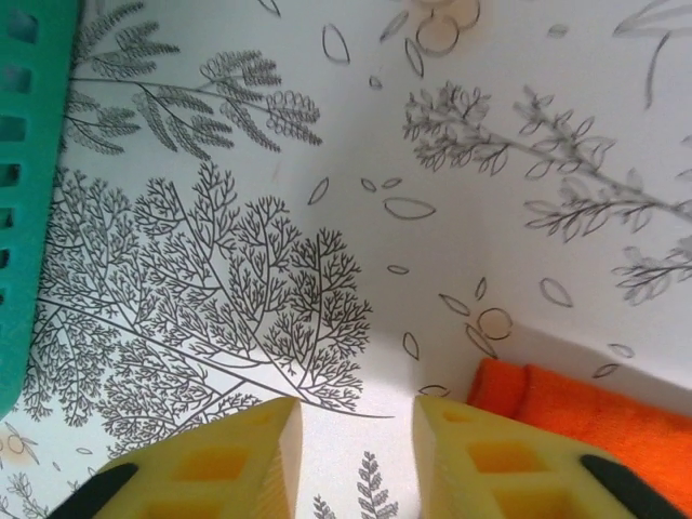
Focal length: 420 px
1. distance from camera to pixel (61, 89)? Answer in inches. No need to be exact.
It's roughly 4in from the lens.
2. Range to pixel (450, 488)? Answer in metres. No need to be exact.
It's about 0.06m away.
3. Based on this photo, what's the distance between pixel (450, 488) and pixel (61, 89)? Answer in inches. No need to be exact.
5in or so.
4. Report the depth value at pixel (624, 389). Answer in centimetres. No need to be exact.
Around 9cm.
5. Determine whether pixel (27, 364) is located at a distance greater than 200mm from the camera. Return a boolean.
false
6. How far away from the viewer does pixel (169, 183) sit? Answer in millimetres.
It's about 108mm away.
